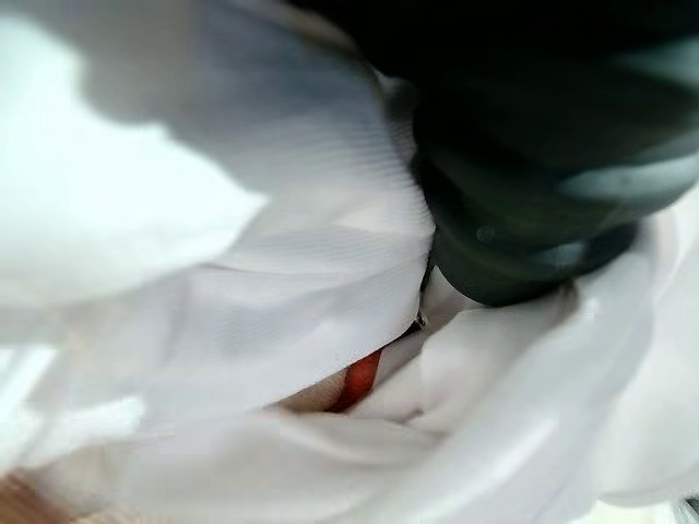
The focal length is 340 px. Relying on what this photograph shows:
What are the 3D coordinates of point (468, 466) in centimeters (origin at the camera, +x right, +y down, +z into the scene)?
(2.8, 4.8, 8.7)

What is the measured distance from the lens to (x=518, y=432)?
85mm

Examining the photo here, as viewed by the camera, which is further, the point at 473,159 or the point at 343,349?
the point at 343,349

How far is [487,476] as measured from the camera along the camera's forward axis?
87mm

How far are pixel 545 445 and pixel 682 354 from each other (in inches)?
3.31

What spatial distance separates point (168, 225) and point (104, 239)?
0.042 feet

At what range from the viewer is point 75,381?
79 millimetres

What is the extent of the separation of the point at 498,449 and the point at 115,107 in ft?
0.449

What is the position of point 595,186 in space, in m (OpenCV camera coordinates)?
(0.042, -0.017, 0.060)

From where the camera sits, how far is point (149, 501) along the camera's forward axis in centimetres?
10.2

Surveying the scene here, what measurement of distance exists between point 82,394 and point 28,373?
0.040ft

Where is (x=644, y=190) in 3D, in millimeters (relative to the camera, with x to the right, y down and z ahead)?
(51, -16, 60)

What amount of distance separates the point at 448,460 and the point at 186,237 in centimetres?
8.4

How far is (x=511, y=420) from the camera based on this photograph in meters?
0.085

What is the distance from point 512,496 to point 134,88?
151 millimetres

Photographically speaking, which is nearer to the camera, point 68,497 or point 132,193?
point 132,193

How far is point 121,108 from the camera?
94mm

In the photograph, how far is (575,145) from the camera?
5.7 centimetres

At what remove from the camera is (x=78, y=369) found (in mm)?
78

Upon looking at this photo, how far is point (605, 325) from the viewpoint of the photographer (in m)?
0.082
